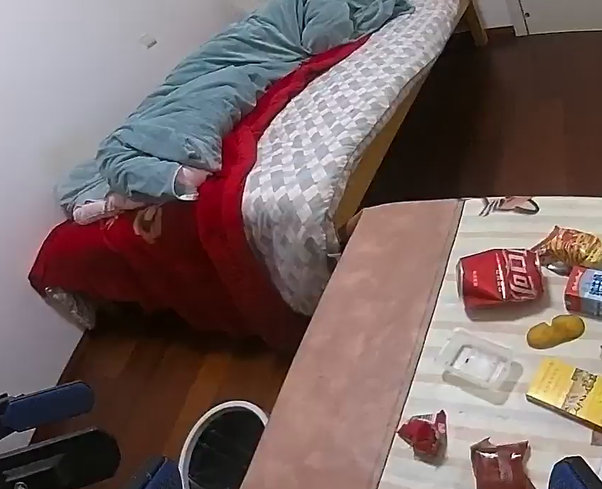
Depth estimate for the point at <179, 227>, please.
A: 107.2 centimeters B: 70.8 centimeters C: 46.8 centimeters
A

whats closer to the camera the point at <517, 85> or the point at <577, 240>
A: the point at <517, 85> B: the point at <577, 240>
B

What's the distance to the point at <539, 78> from the camera position?
A: 173.3 centimeters B: 93.7 centimeters
A

In this picture, how far from the camera is the point at <444, 245>?
A: 124.3 centimeters B: 240.9 centimeters C: 33.1 centimeters D: 64.2 centimeters
D

Could you estimate how far the point at <386, 375> is from the camera?
A: 53.2 centimeters B: 26.0 centimeters
A

What depth does the camera see the point at <414, 416> at?
A: 22.0 centimeters B: 31.1 centimeters C: 44.1 centimeters
C

